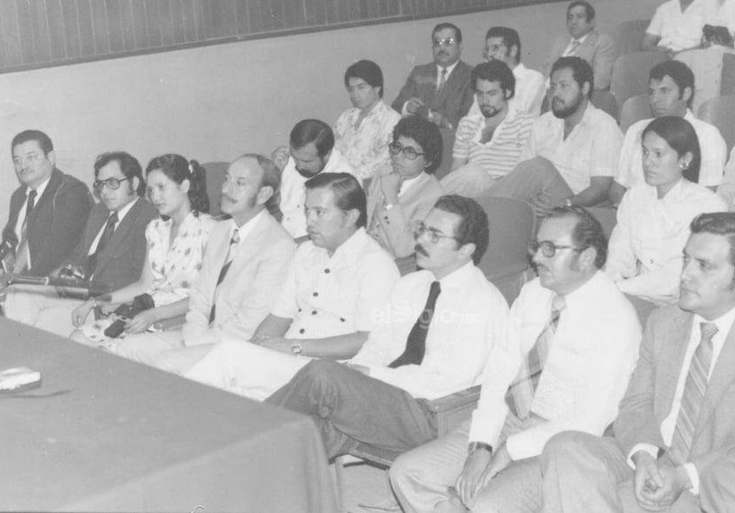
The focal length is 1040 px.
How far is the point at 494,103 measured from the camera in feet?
17.9

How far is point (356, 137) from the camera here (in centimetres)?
573

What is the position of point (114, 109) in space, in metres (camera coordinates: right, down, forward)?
(-1.40, -0.81, 5.74)

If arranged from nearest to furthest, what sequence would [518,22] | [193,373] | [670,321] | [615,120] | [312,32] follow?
[670,321]
[193,373]
[615,120]
[312,32]
[518,22]

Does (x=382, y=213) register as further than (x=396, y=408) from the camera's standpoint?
Yes

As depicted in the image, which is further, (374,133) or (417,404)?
(374,133)

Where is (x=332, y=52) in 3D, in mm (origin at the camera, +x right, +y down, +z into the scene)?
(-220, -1298, 6590)

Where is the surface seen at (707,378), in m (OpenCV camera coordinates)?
(0.86, 0.31, 2.64)

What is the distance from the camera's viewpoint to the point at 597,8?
7.89m

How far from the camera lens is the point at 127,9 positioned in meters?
5.65

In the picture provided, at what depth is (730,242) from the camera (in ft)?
8.62

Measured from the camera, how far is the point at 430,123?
14.9 ft

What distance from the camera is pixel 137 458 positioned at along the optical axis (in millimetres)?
2039

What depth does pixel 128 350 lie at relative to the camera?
3.94 m

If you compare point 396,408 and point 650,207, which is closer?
point 396,408

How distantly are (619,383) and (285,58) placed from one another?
13.4 feet

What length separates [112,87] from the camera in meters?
5.72

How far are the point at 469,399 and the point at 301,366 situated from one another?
1.99ft

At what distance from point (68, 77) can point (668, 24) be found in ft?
12.8

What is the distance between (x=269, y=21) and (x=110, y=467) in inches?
181

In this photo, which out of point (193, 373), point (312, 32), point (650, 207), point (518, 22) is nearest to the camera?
point (193, 373)

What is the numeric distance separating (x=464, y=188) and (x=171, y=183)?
143cm

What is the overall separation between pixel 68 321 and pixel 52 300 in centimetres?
12
